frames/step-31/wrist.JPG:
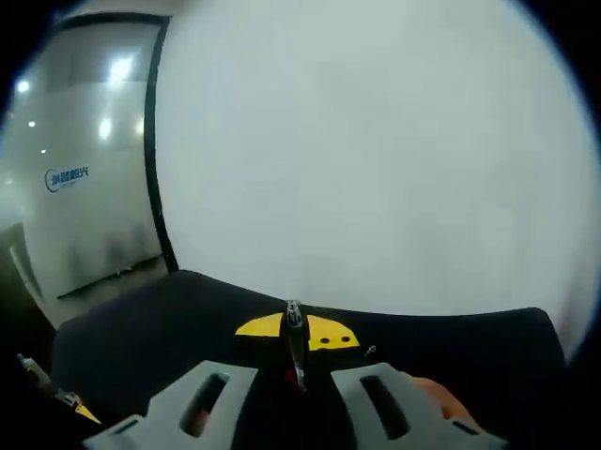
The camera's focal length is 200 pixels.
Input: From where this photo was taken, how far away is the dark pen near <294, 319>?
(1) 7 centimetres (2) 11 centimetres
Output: (2)
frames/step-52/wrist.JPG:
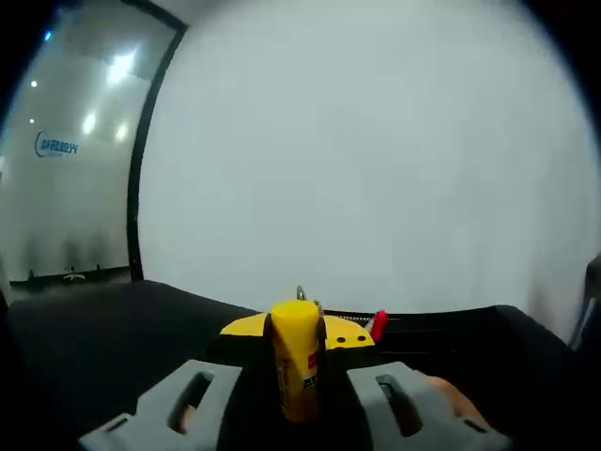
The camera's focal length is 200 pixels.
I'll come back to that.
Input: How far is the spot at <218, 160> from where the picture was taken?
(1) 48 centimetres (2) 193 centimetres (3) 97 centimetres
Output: (1)
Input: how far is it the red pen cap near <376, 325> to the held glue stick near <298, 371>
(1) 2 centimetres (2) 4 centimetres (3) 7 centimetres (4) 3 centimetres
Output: (3)
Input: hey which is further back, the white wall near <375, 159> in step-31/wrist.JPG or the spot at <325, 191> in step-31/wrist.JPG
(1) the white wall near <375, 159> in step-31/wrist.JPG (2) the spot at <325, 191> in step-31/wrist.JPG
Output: (2)
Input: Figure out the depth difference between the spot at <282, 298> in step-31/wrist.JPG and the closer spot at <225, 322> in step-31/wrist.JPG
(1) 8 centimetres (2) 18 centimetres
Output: (1)
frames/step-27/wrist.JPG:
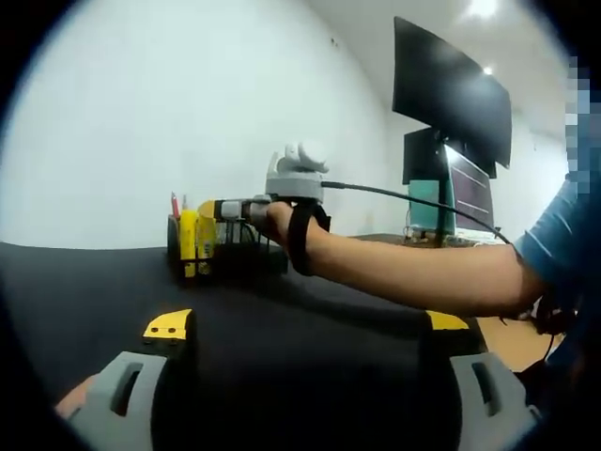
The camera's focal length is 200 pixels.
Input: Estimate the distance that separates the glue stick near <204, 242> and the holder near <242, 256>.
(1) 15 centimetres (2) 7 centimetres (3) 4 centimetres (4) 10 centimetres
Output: (4)
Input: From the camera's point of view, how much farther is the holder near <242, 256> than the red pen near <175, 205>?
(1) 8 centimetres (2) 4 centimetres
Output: (1)
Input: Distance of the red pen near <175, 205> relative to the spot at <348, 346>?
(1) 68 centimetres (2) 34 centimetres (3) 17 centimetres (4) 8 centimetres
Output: (2)
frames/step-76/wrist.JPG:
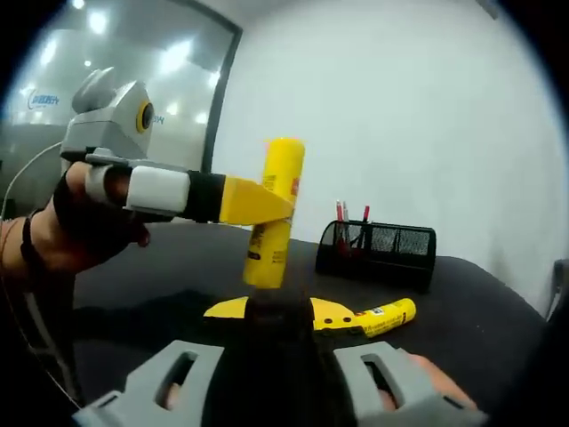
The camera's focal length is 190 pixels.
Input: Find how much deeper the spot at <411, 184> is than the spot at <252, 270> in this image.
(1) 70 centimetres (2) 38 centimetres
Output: (2)
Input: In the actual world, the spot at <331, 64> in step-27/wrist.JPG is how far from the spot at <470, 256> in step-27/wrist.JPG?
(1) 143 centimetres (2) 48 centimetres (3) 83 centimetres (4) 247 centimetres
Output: (1)
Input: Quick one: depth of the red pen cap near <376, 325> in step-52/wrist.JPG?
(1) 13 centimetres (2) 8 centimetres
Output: (1)
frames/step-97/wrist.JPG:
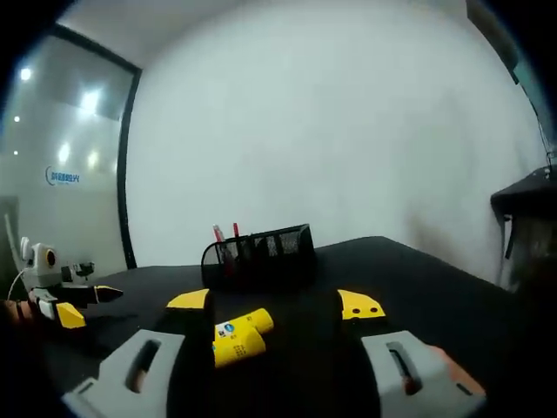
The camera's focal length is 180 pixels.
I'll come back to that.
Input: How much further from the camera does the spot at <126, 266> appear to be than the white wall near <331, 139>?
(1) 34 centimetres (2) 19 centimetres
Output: (2)
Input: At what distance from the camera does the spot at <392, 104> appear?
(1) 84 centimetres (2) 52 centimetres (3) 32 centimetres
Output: (2)
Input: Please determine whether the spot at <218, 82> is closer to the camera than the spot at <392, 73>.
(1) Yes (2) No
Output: (2)
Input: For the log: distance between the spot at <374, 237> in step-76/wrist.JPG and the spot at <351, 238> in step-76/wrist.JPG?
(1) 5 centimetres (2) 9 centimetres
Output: (1)
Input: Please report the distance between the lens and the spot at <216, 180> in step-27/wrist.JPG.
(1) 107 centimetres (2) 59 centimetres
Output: (2)
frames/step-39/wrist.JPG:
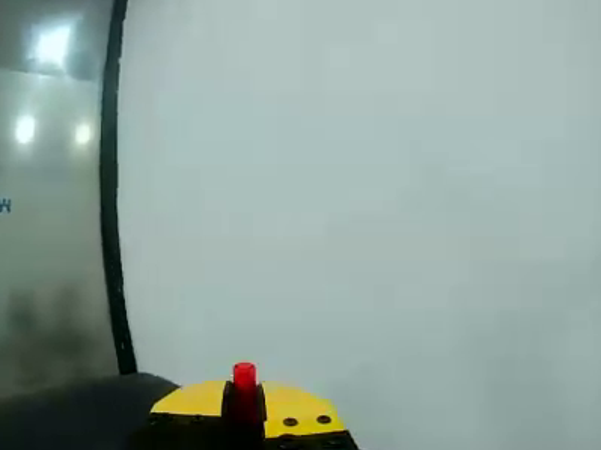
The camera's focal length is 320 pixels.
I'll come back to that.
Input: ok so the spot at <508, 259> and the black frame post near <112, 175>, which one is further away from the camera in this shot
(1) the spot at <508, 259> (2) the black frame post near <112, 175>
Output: (2)
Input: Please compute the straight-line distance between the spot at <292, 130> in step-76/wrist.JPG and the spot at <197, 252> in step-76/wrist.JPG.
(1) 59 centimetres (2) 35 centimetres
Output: (1)
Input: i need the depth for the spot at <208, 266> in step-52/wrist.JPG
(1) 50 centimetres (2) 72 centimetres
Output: (1)
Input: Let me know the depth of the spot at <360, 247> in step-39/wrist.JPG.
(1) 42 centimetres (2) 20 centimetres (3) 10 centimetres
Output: (1)
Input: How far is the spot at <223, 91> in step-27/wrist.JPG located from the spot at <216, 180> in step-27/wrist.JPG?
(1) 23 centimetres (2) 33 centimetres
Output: (2)
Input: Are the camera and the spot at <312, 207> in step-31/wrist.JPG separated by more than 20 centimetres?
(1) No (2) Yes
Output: (2)
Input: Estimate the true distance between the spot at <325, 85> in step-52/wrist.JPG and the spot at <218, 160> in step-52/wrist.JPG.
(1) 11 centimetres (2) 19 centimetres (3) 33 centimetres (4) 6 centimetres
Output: (3)
